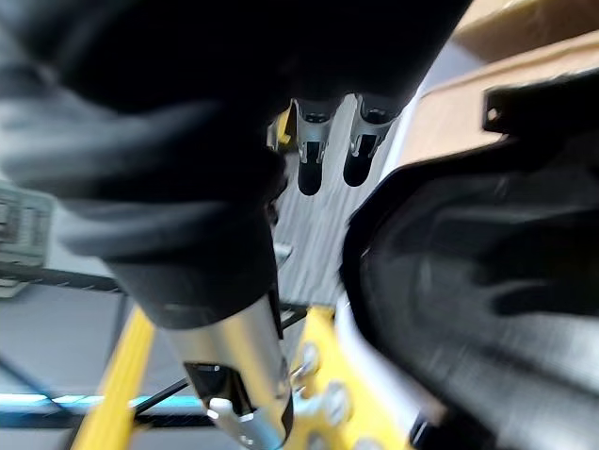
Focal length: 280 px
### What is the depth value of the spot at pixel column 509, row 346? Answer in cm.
Estimated at 17.7 cm.

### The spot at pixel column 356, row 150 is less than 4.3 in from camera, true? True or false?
false

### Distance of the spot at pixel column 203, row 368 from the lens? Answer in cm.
The depth is 8.2 cm.

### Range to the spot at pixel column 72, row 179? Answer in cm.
The depth is 5.0 cm.

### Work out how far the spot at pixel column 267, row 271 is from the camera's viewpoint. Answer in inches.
The depth is 3.0 in.

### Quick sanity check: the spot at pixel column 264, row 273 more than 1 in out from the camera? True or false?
true

